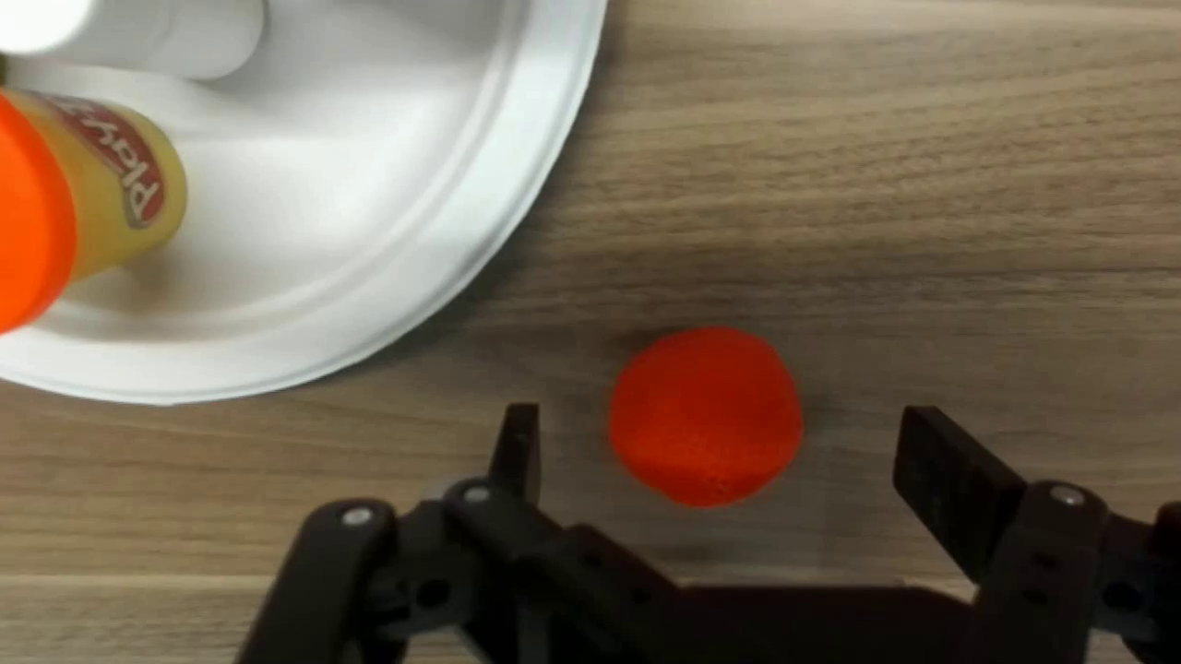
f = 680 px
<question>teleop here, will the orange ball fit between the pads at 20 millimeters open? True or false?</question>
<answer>False</answer>
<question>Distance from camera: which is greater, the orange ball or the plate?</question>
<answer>plate</answer>
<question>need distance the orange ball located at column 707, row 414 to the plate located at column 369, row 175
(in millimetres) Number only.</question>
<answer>99</answer>
